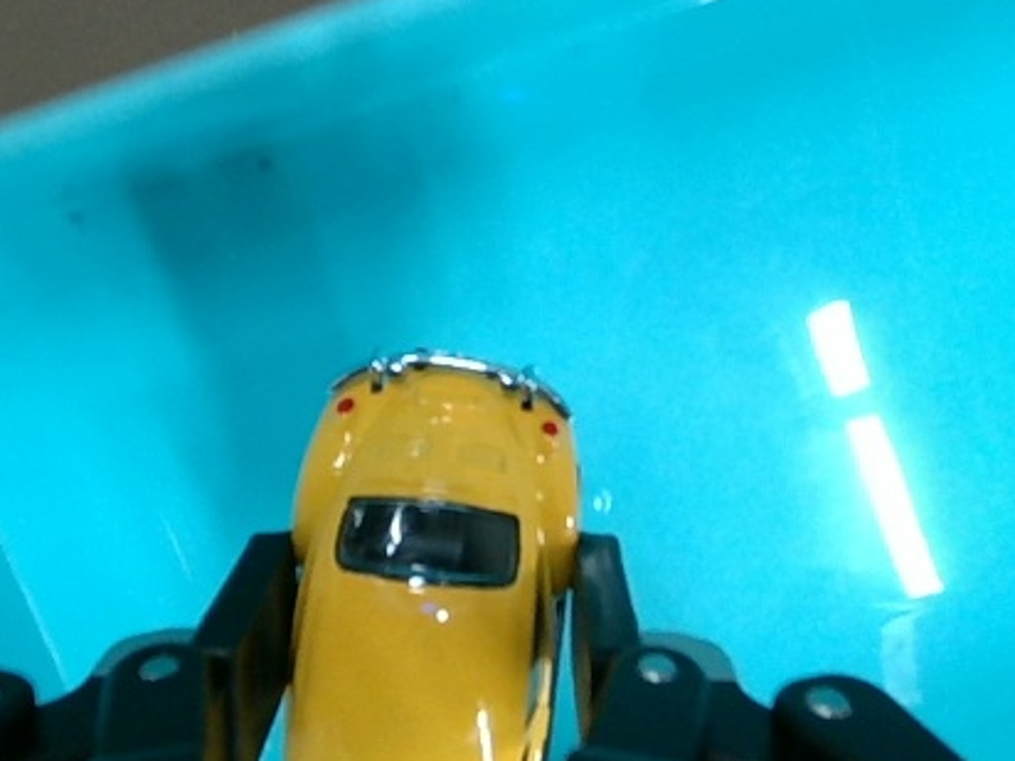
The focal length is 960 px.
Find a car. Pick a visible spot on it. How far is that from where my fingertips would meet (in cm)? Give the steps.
Where the fingertips would meet: at (438, 589), depth ≈ 16.4 cm
Car: at (432, 597), depth ≈ 13.6 cm
Forward = object depth − fingertip depth = 13.6 − 16.4 = -2.8 cm
Right of the fingertips ≈ 0.1 cm
Down from the fingertips ≈ -0.9 cm
Total distance = √(forward² + right² + down²) = √((-2.8)² + 0.1² + (-0.9)²) = 2.9 cm
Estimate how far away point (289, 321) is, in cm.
23.0
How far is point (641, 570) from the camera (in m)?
0.239
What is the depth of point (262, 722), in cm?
13.4
